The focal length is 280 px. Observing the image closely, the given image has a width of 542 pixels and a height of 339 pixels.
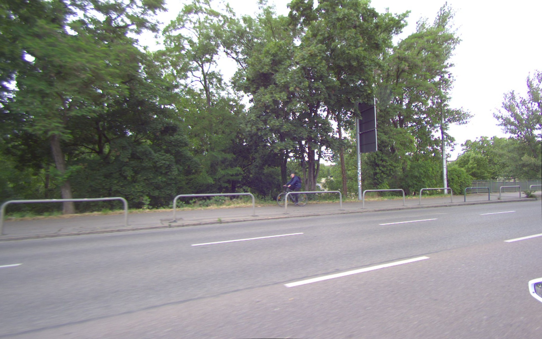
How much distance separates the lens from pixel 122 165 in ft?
53.0

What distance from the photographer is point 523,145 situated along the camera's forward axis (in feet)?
156

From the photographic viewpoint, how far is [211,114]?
62.3ft

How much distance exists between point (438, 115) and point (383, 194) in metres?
10.4

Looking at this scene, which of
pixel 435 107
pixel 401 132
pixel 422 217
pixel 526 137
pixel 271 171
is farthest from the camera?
pixel 526 137

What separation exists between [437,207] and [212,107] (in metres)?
15.4

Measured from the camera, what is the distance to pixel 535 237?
259 inches

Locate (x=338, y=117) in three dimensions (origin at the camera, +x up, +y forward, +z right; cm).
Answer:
(303, 1625, 381)

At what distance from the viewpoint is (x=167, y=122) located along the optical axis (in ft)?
52.4

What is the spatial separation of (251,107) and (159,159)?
558cm

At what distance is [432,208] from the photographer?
1326 centimetres

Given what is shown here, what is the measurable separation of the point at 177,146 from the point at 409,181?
60.1 feet

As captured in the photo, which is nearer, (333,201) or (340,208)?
(340,208)

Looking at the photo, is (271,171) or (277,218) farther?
(271,171)

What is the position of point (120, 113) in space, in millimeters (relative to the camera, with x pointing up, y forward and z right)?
(3365, 16889, -9285)

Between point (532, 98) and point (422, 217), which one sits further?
point (532, 98)

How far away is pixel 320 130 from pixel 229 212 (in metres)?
6.51

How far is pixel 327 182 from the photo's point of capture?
28.1m

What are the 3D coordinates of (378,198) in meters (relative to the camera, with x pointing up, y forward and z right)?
(-1.63, 17.32, 6.58)

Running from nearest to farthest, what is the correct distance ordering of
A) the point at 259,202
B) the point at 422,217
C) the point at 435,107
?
the point at 422,217 → the point at 259,202 → the point at 435,107

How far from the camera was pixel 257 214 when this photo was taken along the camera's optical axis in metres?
10.8

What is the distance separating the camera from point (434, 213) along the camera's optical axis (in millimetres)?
11036

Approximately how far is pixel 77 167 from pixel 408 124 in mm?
23059
